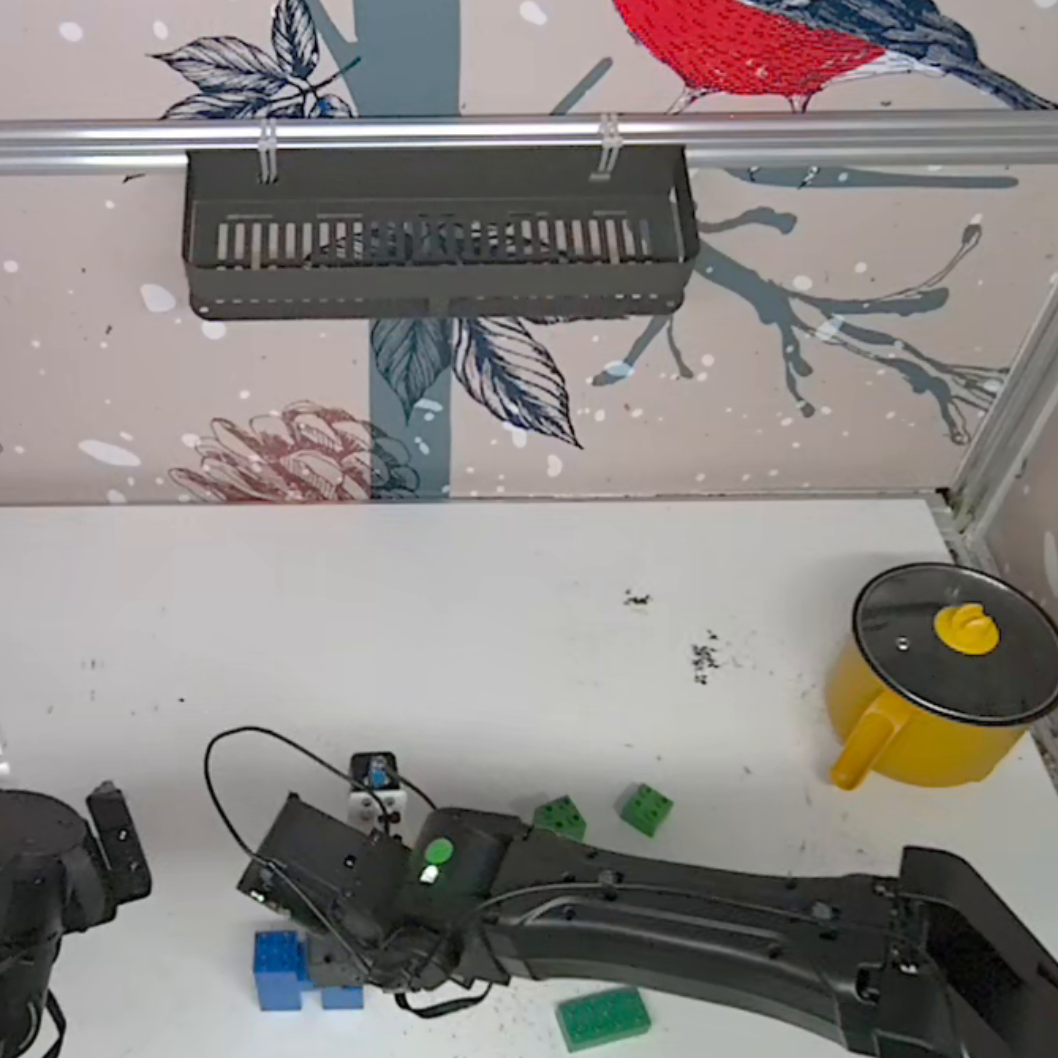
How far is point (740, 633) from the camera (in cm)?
112.2
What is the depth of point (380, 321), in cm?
111.3
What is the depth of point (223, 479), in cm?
125.3
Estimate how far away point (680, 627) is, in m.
1.125
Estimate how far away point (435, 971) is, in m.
0.573
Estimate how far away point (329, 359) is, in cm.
114.7
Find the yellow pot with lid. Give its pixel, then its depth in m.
(943, 672), 0.948 m
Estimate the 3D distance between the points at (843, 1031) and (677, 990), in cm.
7.5
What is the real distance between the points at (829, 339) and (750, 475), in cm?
17.8
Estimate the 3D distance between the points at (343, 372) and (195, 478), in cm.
21.2
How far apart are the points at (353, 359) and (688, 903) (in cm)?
75.1
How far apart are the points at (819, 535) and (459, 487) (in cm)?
38.9
